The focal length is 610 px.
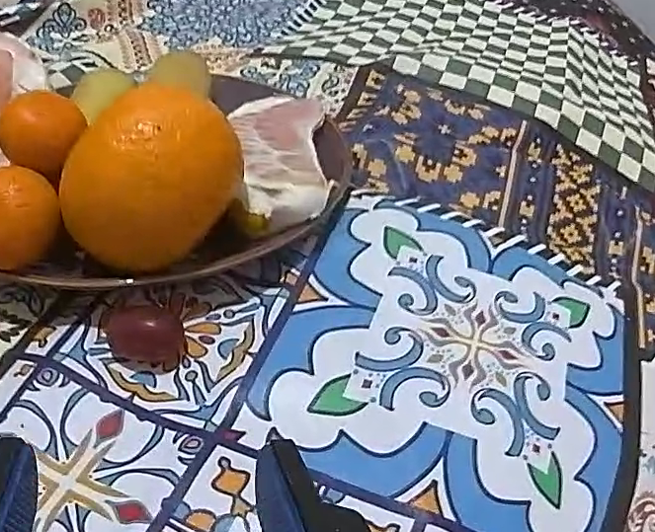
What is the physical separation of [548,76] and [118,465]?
0.353 m

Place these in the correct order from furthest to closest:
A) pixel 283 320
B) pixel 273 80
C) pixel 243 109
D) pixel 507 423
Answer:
pixel 273 80 > pixel 243 109 > pixel 283 320 > pixel 507 423

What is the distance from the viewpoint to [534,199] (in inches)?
11.22

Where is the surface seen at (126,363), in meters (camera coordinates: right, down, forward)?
(-0.068, 0.033, 0.199)

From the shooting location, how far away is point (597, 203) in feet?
0.945

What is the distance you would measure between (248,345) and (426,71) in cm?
22.6

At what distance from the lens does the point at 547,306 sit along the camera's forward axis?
0.230 m

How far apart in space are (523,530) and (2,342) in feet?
0.629

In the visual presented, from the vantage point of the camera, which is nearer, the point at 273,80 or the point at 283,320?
the point at 283,320

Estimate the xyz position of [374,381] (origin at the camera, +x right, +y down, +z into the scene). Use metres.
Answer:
(0.016, 0.037, 0.197)

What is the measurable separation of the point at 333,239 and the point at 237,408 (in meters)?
0.084

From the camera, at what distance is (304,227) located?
0.738 ft

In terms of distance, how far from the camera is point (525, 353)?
0.685 feet

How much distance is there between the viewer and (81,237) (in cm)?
18.8

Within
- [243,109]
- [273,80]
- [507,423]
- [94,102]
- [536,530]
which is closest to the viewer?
[536,530]

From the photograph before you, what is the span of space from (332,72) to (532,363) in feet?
0.698

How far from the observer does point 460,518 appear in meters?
0.166

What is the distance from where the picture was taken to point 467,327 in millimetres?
216

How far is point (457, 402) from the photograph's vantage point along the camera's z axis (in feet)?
0.632

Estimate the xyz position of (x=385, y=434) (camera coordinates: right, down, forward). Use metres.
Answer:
(0.019, 0.051, 0.183)

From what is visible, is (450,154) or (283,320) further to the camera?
(450,154)

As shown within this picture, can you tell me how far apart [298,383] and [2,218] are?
0.112 meters

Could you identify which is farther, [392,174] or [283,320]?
[392,174]
